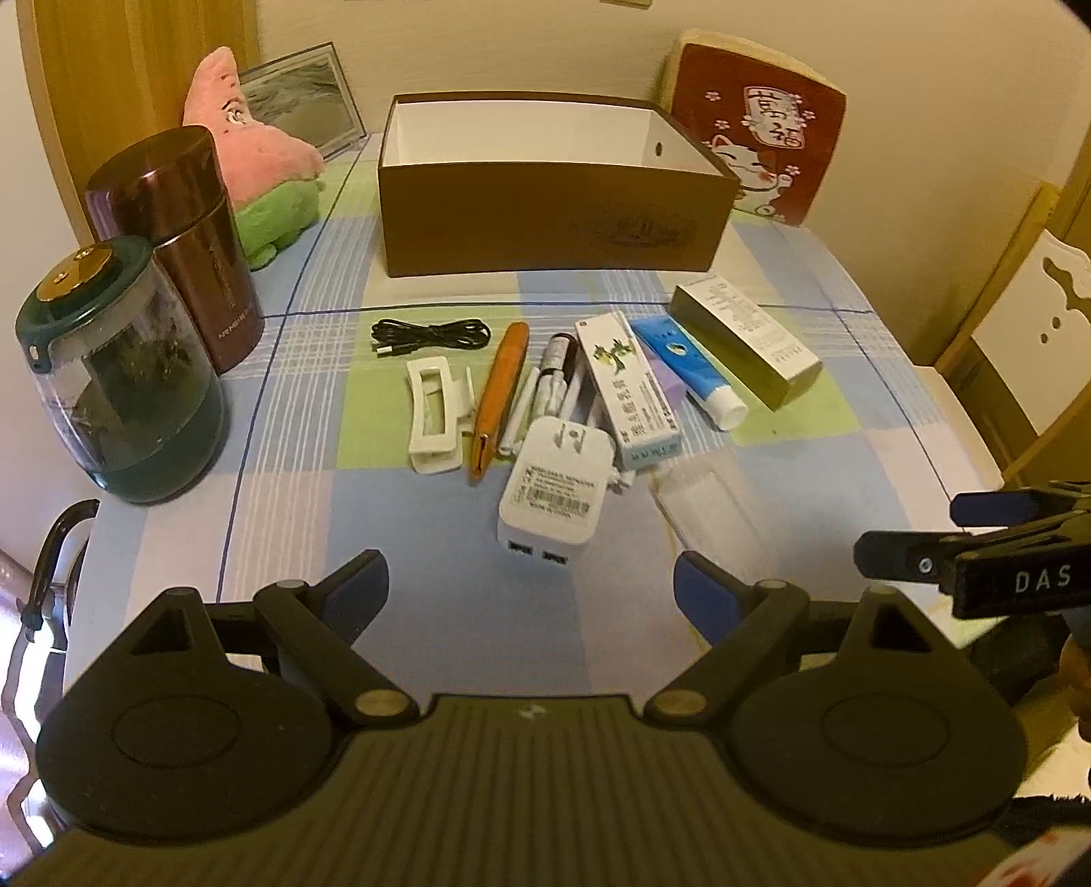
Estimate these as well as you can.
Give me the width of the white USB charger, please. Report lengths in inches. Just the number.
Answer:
2.3
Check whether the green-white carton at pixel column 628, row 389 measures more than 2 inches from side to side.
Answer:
Nope.
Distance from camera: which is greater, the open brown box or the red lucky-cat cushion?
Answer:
red lucky-cat cushion
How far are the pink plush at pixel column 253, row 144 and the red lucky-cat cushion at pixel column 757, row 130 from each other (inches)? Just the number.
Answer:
23.4
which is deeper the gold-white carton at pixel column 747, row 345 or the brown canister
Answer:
gold-white carton
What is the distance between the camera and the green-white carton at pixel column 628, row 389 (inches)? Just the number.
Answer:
13.0
